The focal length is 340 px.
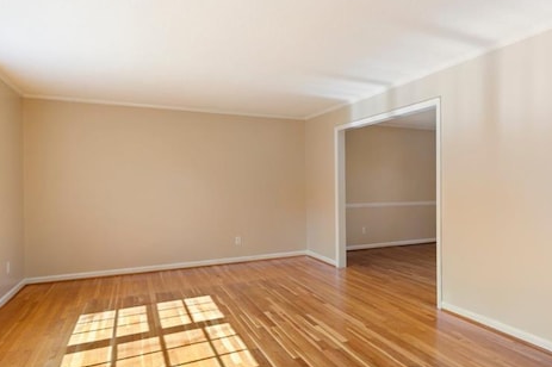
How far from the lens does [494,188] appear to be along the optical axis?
2965 mm

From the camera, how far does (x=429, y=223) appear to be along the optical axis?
7.27 m

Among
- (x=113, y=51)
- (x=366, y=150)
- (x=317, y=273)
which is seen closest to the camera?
(x=113, y=51)

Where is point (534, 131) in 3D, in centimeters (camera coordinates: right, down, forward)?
(204, -41, 265)

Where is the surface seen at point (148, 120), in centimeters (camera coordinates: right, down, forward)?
(-189, -93, 517)

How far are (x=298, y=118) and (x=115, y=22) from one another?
3.97 metres

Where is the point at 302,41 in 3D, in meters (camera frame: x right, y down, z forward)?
(0.22, -1.19, 2.86)

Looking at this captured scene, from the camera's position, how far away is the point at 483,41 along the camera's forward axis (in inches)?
112

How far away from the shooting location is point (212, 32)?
2.70m

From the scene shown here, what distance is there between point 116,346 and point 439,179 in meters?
3.35

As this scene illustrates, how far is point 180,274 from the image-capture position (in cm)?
496

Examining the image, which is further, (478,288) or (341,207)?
(341,207)

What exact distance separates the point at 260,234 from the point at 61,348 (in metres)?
3.48

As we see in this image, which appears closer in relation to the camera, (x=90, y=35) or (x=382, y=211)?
(x=90, y=35)

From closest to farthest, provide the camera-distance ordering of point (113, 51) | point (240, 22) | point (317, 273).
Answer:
point (240, 22), point (113, 51), point (317, 273)

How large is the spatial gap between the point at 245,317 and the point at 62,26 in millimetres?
2848

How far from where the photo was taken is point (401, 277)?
4.66 metres

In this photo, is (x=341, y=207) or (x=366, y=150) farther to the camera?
(x=366, y=150)

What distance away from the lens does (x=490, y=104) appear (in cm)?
299

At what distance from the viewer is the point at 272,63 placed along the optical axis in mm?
3408

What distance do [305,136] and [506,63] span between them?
11.9 ft

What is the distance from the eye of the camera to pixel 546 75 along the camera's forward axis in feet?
8.45

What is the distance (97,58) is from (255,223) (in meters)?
3.43
